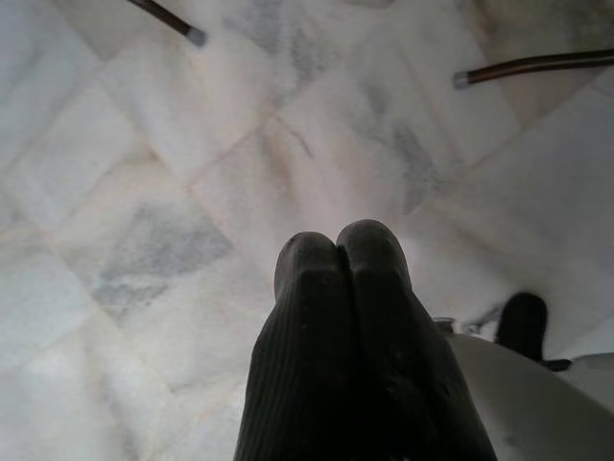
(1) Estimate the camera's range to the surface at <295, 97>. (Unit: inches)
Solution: 26.6 in.
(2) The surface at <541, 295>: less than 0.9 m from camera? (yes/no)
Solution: yes
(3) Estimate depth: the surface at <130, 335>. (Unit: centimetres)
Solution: Roughly 68.0 cm from the viewpoint.
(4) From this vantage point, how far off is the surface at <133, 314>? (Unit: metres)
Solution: It's roughly 0.681 m from the lens.
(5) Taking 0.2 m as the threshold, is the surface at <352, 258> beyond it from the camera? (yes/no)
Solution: no
